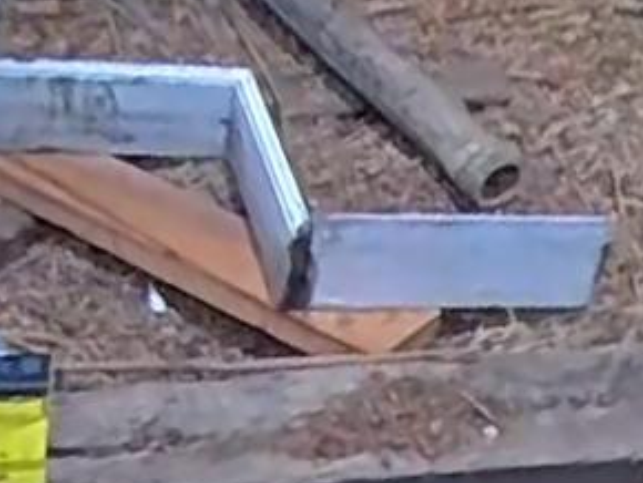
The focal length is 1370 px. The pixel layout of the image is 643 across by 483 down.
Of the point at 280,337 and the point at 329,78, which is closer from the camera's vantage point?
the point at 280,337

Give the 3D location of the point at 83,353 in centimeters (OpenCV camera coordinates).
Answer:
(-20.6, 9.6, 117.2)

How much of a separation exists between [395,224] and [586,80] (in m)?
0.40

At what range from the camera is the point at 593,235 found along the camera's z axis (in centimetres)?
114.7

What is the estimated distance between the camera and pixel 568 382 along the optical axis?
3.511 feet

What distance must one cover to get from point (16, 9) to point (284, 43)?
32.2cm

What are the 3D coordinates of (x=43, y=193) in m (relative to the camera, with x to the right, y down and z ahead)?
(-0.263, -0.045, 1.293)

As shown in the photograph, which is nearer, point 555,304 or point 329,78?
point 555,304

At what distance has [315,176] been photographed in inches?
51.68

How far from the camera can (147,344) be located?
1165mm

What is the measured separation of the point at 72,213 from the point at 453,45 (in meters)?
0.46

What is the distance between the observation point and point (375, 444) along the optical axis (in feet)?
3.30

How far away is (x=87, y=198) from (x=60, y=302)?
0.13m

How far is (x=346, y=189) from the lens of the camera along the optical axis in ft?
4.27

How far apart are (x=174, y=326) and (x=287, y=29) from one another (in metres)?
0.41

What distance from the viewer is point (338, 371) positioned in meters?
1.06

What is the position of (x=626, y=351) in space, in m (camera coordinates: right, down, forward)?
(0.241, 0.087, 1.086)

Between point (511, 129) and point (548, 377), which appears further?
point (511, 129)

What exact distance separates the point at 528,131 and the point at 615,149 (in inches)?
3.51

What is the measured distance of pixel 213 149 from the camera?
1.32 meters

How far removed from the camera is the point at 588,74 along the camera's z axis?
56.26 inches
